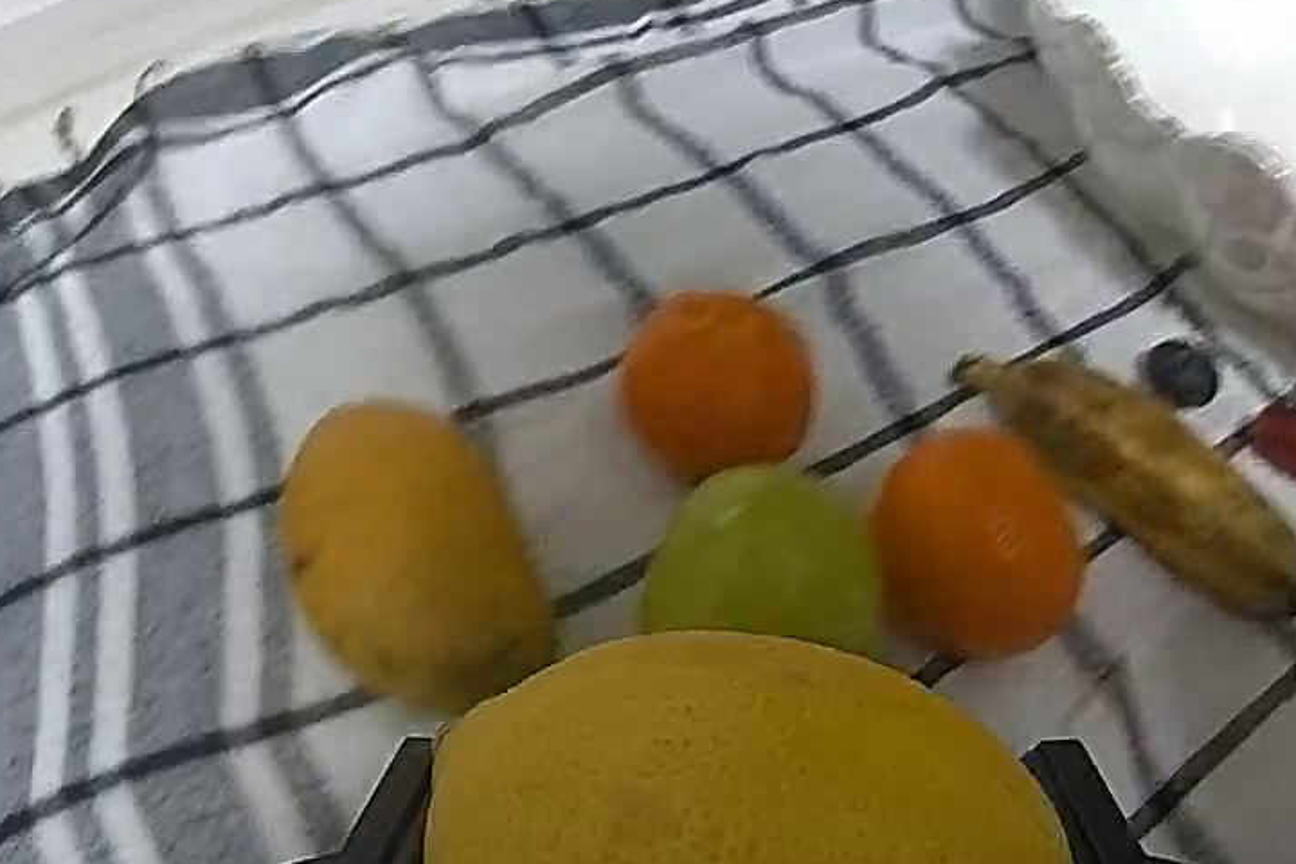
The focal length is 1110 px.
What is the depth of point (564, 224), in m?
0.32
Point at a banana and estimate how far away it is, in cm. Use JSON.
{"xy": [1107, 434], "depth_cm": 24.7}
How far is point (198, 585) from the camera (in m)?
0.23
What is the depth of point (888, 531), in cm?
21.5
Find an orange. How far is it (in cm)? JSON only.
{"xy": [978, 548], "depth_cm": 20.8}
